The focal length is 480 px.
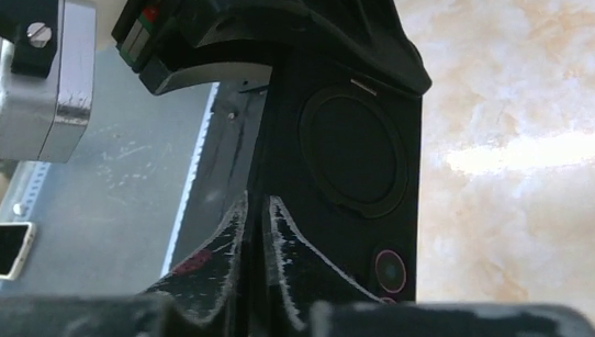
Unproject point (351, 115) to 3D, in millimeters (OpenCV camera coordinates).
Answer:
(22, -21, 191)

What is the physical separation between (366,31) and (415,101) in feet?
0.133

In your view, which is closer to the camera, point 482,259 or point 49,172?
point 482,259

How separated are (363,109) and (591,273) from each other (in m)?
0.175

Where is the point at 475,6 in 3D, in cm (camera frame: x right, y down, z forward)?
(14.6, -13.3, 38.8)

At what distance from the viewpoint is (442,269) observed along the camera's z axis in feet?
1.050

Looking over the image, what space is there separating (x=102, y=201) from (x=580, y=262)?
51.0 cm

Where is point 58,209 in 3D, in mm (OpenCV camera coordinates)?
(-333, 57, 647)

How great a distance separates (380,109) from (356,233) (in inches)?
2.22

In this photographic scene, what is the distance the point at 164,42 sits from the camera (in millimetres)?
162

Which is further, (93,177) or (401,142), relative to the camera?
(93,177)

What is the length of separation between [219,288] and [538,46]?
33.9 cm

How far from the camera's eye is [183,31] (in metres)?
0.149

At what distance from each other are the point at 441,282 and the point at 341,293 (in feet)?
0.851

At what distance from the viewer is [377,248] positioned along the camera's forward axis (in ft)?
0.588

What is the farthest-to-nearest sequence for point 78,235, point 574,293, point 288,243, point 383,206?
point 78,235
point 574,293
point 383,206
point 288,243

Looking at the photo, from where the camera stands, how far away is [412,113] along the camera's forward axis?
0.694ft

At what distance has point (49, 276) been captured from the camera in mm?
588

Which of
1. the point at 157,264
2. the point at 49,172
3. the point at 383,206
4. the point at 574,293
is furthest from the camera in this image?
the point at 49,172

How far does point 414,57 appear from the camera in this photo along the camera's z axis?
215mm

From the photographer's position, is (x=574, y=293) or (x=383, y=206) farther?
(x=574, y=293)

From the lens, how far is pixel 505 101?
0.340 metres

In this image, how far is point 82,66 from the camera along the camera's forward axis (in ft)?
0.399
